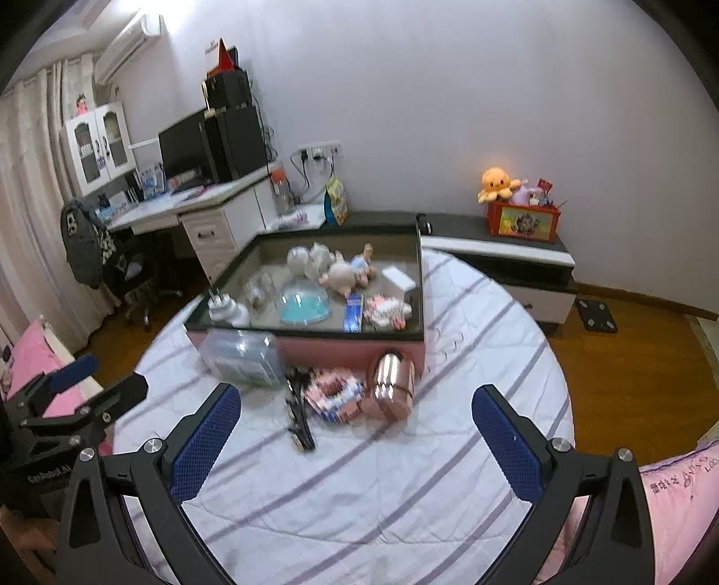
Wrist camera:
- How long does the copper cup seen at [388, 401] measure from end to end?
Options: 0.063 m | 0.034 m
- 0.063 m
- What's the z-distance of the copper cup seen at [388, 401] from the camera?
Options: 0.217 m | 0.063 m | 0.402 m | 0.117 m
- 0.217 m
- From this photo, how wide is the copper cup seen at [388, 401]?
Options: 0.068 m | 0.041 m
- 0.041 m
